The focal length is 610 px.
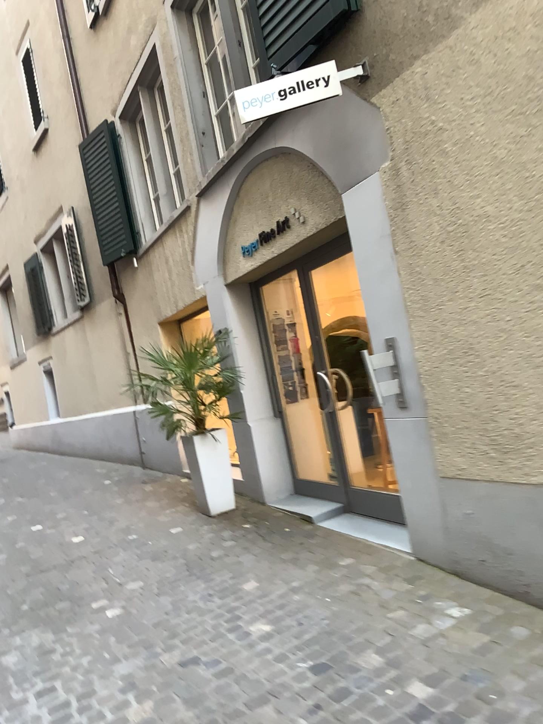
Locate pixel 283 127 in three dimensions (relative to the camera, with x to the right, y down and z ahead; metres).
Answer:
(0.07, -1.56, 4.09)

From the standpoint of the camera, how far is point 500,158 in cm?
253

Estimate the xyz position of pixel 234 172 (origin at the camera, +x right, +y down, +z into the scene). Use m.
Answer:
(-0.30, -1.48, 4.82)

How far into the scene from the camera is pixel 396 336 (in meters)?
3.34

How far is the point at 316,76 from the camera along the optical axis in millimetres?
3164

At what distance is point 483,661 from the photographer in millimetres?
2398

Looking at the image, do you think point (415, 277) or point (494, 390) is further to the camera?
point (415, 277)

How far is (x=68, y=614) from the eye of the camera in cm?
360

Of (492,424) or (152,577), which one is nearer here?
(492,424)

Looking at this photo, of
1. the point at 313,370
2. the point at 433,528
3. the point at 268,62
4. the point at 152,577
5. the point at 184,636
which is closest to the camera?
the point at 184,636

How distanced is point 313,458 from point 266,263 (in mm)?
1633

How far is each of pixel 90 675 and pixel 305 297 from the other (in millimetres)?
2874

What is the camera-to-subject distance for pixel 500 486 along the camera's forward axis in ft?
9.32

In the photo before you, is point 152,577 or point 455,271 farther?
point 152,577

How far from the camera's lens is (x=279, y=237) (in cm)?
436

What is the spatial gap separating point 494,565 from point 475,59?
7.54 feet

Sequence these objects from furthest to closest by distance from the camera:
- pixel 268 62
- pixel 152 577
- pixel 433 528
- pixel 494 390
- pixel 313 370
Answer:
1. pixel 313 370
2. pixel 152 577
3. pixel 268 62
4. pixel 433 528
5. pixel 494 390

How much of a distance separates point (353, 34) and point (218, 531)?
139 inches

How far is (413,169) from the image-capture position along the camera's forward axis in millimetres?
3008

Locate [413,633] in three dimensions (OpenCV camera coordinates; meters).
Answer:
(0.62, 1.21, 2.69)

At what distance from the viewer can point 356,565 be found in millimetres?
3551

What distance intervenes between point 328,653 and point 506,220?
2.01 metres

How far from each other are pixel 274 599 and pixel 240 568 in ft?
1.99
